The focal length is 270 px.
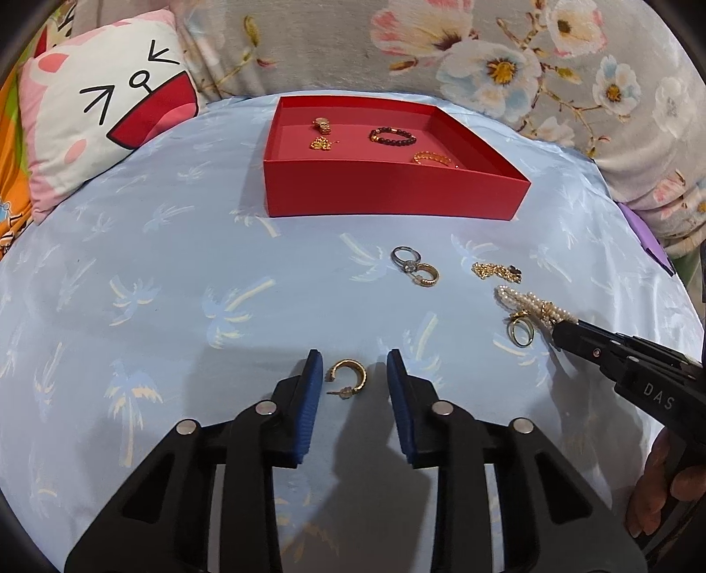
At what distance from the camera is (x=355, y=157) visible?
0.29 m

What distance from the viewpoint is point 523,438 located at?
5.7 centimetres

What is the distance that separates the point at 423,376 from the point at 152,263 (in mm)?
192

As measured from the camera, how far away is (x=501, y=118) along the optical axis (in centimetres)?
44.4

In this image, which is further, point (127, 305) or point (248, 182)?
point (248, 182)

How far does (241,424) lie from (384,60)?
1.821 feet

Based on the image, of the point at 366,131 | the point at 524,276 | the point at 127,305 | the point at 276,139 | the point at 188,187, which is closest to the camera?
the point at 127,305

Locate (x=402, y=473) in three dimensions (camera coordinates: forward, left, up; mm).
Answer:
(97, -21, -82)

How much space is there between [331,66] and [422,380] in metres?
0.54

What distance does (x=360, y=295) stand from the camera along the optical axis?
161 mm

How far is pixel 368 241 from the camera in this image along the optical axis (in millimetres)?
194

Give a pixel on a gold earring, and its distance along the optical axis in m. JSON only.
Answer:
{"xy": [349, 377], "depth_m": 0.127}

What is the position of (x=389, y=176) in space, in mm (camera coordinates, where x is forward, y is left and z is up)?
(188, -27, 81)

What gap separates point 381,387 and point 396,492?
5.2 centimetres

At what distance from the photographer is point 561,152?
0.45 meters

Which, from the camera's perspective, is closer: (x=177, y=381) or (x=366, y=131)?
(x=177, y=381)

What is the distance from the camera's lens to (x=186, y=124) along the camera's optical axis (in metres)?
0.32

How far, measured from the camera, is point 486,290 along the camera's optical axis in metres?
0.18
